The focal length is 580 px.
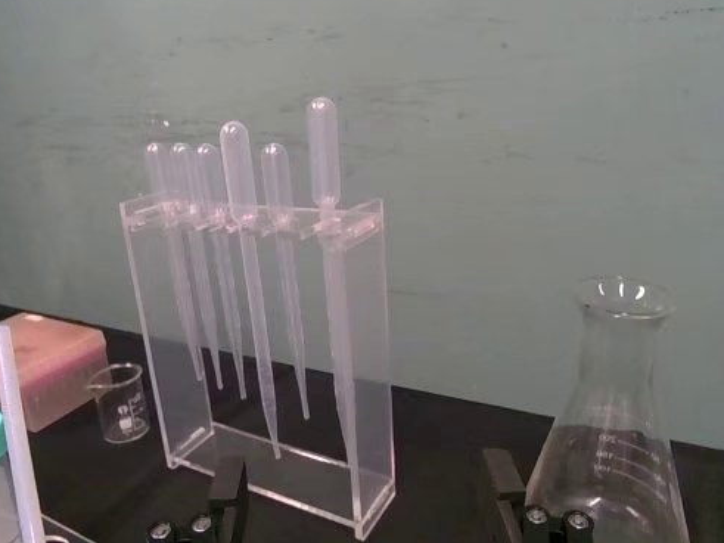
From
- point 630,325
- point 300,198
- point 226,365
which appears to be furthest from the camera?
point 300,198

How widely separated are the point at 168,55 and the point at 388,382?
670mm

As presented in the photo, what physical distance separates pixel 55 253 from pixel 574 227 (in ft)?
3.082

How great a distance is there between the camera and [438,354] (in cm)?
76.7

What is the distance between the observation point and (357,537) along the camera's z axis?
332 mm

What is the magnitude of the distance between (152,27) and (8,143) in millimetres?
450

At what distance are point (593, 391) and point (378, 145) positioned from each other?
0.495m

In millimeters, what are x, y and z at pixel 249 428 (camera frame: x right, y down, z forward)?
(-87, 121, 445)

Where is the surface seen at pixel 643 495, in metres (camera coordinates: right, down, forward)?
(0.129, 0.102, 0.272)

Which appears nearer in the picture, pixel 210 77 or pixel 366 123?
pixel 366 123

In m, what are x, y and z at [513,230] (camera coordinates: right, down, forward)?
(0.172, -0.046, 0.670)

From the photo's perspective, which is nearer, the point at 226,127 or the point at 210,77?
the point at 226,127

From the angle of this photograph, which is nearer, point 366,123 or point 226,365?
point 226,365

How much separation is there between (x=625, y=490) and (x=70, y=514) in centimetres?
32.6

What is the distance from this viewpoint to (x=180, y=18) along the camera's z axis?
784 mm

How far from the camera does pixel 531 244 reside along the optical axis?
666 millimetres

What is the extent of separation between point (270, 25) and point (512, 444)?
580 millimetres

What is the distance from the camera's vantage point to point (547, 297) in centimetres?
67.7

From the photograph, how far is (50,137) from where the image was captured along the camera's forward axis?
98.8 centimetres

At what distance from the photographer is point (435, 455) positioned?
399 mm

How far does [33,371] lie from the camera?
44.2 centimetres

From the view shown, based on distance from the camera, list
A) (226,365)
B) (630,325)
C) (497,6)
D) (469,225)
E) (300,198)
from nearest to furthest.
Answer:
1. (630,325)
2. (226,365)
3. (497,6)
4. (469,225)
5. (300,198)

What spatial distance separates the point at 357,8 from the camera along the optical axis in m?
0.670
